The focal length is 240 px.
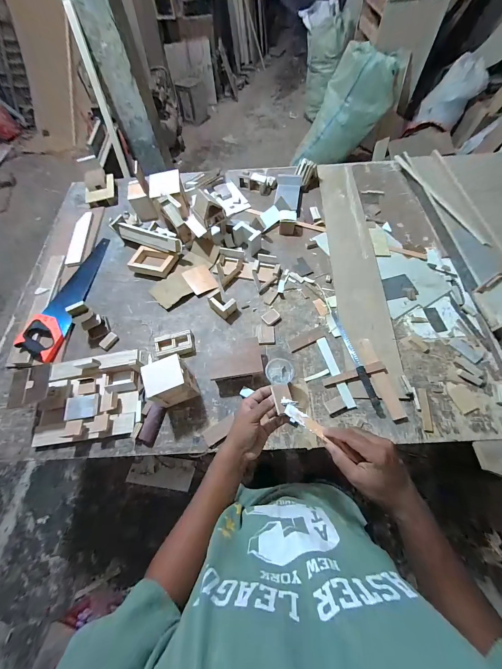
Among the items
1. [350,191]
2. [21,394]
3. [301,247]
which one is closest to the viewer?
[21,394]

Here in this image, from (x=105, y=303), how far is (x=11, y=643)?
5.611 feet

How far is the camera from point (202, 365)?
2.459 ft

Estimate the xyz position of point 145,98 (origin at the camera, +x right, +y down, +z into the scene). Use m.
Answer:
(-0.608, -1.364, 1.417)

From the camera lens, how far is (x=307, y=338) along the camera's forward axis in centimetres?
76.9

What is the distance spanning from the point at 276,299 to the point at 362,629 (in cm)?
74.1

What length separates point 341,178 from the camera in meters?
1.112

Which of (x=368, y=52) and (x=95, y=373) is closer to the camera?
(x=95, y=373)

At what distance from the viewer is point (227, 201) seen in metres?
1.048

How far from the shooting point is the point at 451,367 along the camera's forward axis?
71.0cm

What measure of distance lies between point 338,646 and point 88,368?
785mm

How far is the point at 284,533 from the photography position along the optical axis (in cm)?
33.0

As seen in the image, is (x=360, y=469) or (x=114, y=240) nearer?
(x=360, y=469)

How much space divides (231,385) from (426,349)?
1.948 ft

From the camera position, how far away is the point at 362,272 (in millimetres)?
861

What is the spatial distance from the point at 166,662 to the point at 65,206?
1.489 m

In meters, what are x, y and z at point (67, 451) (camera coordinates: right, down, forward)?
(-0.498, 0.316, 0.665)

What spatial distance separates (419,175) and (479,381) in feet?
3.043

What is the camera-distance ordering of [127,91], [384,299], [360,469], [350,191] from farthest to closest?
1. [127,91]
2. [350,191]
3. [384,299]
4. [360,469]

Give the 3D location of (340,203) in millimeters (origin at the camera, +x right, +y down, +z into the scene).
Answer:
(376, -550, 1028)

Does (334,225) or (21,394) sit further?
(334,225)

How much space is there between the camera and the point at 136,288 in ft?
2.941

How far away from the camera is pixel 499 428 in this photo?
631mm
